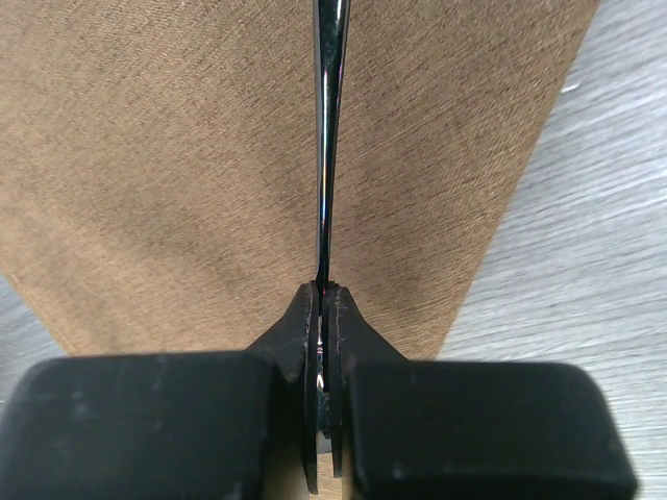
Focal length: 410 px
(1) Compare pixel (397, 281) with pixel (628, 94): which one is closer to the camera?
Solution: Pixel (628, 94)
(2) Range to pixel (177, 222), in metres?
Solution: 0.185 metres
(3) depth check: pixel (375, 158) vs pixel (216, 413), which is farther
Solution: Pixel (375, 158)
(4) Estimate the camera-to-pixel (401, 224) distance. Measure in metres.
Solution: 0.149 metres
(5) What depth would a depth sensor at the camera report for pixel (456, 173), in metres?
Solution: 0.134 metres
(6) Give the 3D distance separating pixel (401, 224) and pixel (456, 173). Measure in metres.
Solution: 0.027 metres
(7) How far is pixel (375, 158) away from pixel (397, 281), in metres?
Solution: 0.048 metres
